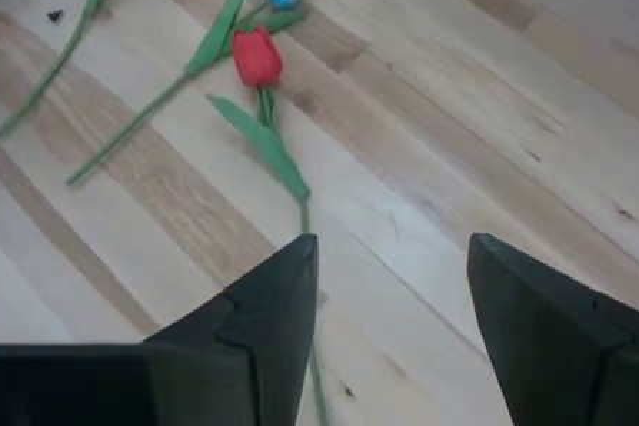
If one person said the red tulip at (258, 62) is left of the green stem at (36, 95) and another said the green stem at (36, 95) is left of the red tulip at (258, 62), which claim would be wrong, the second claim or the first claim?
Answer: the first claim
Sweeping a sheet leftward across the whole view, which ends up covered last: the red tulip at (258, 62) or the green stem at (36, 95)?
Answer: the green stem
